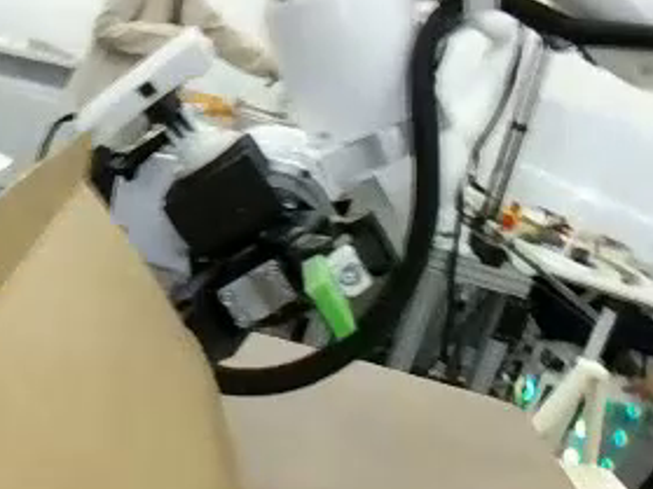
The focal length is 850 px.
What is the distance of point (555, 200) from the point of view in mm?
2660

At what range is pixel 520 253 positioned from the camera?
2518 mm

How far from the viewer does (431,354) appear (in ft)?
8.55

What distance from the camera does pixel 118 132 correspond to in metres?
0.43

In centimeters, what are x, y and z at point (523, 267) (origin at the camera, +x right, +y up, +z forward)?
(58.0, -6.0, 246.6)

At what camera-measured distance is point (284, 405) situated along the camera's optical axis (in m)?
0.72

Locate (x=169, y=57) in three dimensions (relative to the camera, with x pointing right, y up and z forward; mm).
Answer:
(-76, 94, 413)

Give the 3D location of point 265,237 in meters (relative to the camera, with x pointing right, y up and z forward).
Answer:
(-0.029, 0.004, 0.405)

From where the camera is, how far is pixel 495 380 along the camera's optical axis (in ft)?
8.65

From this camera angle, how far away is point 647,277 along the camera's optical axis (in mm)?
2673

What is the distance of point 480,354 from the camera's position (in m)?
2.58

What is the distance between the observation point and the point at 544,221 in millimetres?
2698
